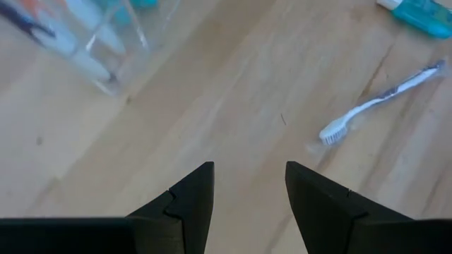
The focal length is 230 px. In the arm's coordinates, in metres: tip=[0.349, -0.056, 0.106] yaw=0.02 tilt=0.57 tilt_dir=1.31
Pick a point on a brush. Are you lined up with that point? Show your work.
Brush: pixel (333, 133)
Spot straight below the gripper: (218, 172)
Gap right in the picture ~ 0.114 m
Gap up in the picture ~ 0.037 m
Picture right, in the arm's axes = (cos(yaw), sin(yaw)) = (cos(0.02), sin(0.02)) = (1.000, 0.020)
Picture up, in the arm's axes = (-sin(yaw), cos(yaw)) = (-0.020, 1.000)
Move = gap right * picture right + gap up * picture up = 0.114 * (1.000, 0.020) + 0.037 * (-0.020, 1.000) = (0.113, 0.039) m
Goal = tip + move = (0.349, -0.056) + (0.113, 0.039) = (0.462, -0.017) m
Length of the move = sqrt(0.113**2 + 0.039**2) = 0.120 m
Lined up (within 0.02 m)? 0.120 >= 0.02, so no
